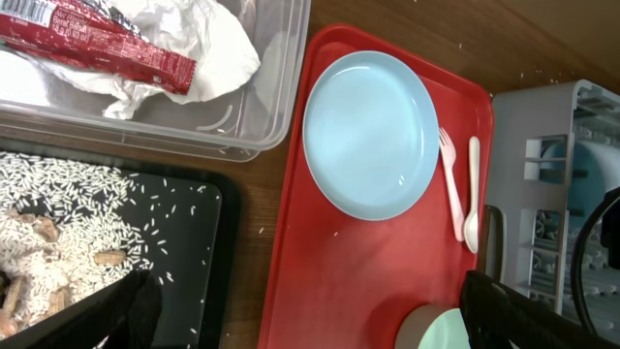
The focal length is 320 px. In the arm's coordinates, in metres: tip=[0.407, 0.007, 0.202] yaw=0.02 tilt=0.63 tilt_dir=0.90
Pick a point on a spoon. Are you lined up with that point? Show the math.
Spoon: pixel (472, 195)
Spot straight below the gripper: (211, 214)
Offset right in the image ≈ 0.340 m
Offset up in the image ≈ 0.014 m
Image right, in the arm's axes = (cos(yaw), sin(yaw)) = (cos(0.02), sin(0.02)) = (1.000, 0.020)
Image up, in the arm's axes = (-sin(yaw), cos(yaw)) = (-0.020, 1.000)
Move = offset right × image right + offset up × image up = 0.340 × (1.000, 0.020) + 0.014 × (-0.020, 1.000) = (0.340, 0.021) m
Target = tip + move = (0.407, 0.007) + (0.340, 0.021) = (0.747, 0.028) m
Length of the move = √(0.340² + 0.021²) = 0.341 m
Lined up (within 0.02 m)? 0.341 ≥ 0.02, so no
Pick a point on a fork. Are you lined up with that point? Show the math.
Fork: pixel (450, 184)
Spot straight below the gripper: (211, 214)
Offset right in the image ≈ 0.304 m
Offset up in the image ≈ 0.029 m
Image right, in the arm's axes = (cos(yaw), sin(yaw)) = (cos(0.02), sin(0.02)) = (1.000, 0.020)
Image up, in the arm's axes = (-sin(yaw), cos(yaw)) = (-0.020, 1.000)
Move = offset right × image right + offset up × image up = 0.304 × (1.000, 0.020) + 0.029 × (-0.020, 1.000) = (0.303, 0.035) m
Target = tip + move = (0.407, 0.007) + (0.303, 0.035) = (0.710, 0.042) m
Length of the move = √(0.303² + 0.035²) = 0.305 m
Lined up (within 0.02 m)? 0.305 ≥ 0.02, so no
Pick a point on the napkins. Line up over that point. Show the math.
Napkins: pixel (208, 44)
Spot straight below the gripper: (211, 214)
Offset right in the image ≈ -0.008 m
Offset up in the image ≈ 0.146 m
Image right, in the arm's axes = (cos(yaw), sin(yaw)) = (cos(0.02), sin(0.02)) = (1.000, 0.020)
Image up, in the arm's axes = (-sin(yaw), cos(yaw)) = (-0.020, 1.000)
Move = offset right × image right + offset up × image up = -0.008 × (1.000, 0.020) + 0.146 × (-0.020, 1.000) = (-0.011, 0.146) m
Target = tip + move = (0.407, 0.007) + (-0.011, 0.146) = (0.396, 0.153) m
Length of the move = √((-0.011)² + 0.146²) = 0.146 m
Lined up before moving (within 0.02 m)? 0.146 ≥ 0.02, so no
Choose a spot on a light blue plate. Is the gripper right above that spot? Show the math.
Light blue plate: pixel (373, 134)
Spot straight below the gripper: (211, 214)
Offset right in the image ≈ 0.180 m
Offset up in the image ≈ 0.086 m
Image right, in the arm's axes = (cos(yaw), sin(yaw)) = (cos(0.02), sin(0.02)) = (1.000, 0.020)
Image up, in the arm's axes = (-sin(yaw), cos(yaw)) = (-0.020, 1.000)
Move = offset right × image right + offset up × image up = 0.180 × (1.000, 0.020) + 0.086 × (-0.020, 1.000) = (0.178, 0.090) m
Target = tip + move = (0.407, 0.007) + (0.178, 0.090) = (0.585, 0.097) m
Length of the move = √(0.178² + 0.090²) = 0.199 m
Lined up (within 0.02 m)? 0.199 ≥ 0.02, so no
